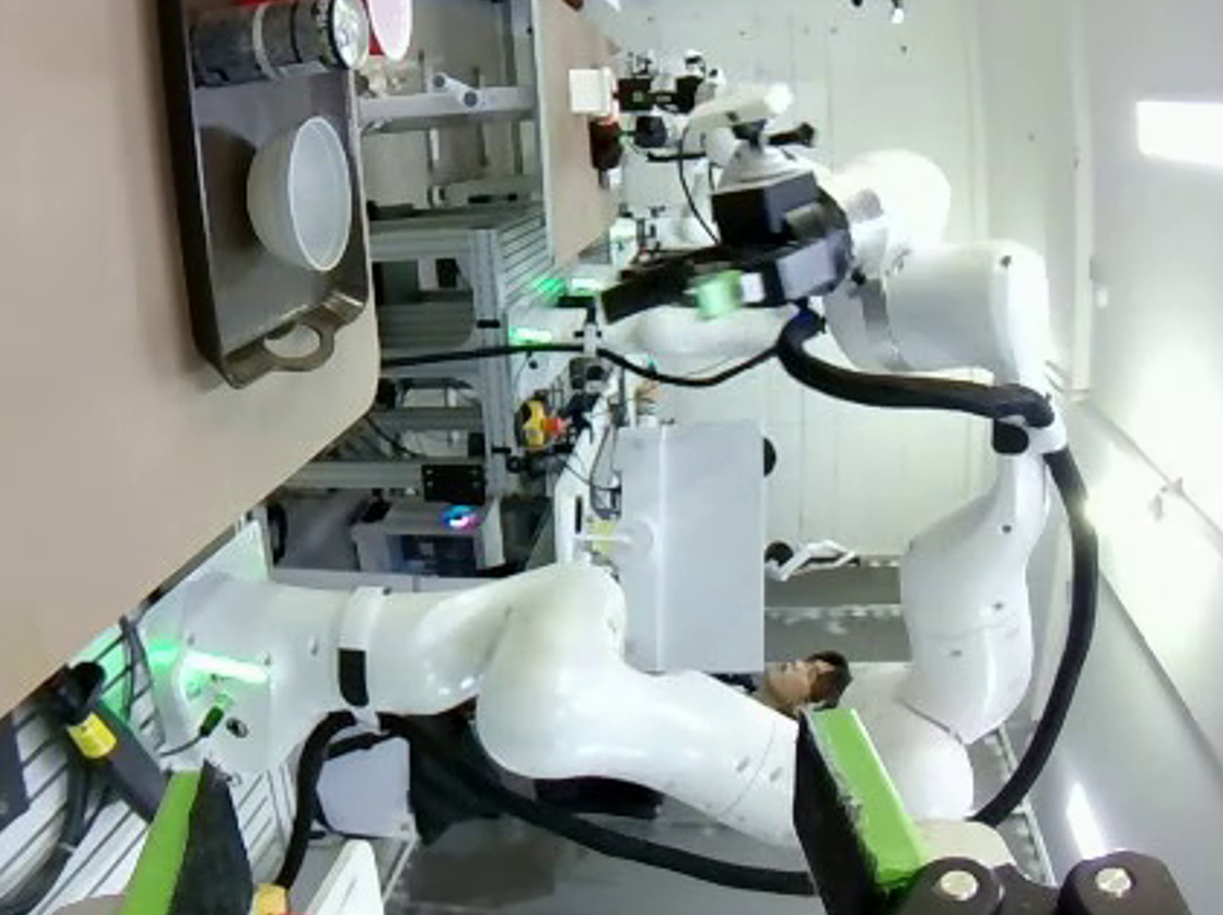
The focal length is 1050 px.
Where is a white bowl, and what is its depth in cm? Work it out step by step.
Pixel: (297, 181)
Edge pixels: (299, 126), (299, 265)
Size in the image = 265 − 126 = 139 px
Actual size ≈ 10.7 cm
Depth = focal length × actual size / size in the image = 1050 × 10.7 / 139 = 80.8 cm
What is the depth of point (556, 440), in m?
2.198
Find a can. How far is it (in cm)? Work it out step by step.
Pixel: (271, 42)
Edge pixels: (193, 53), (368, 25)
Size in the image = √((368 − 193)² + (53 − 25)²) = 177 px
Actual size ≈ 11.6 cm
Depth = focal length × actual size / size in the image = 1050 × 11.6 / 177 = 68.8 cm
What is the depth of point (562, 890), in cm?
311.2
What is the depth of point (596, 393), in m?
2.298
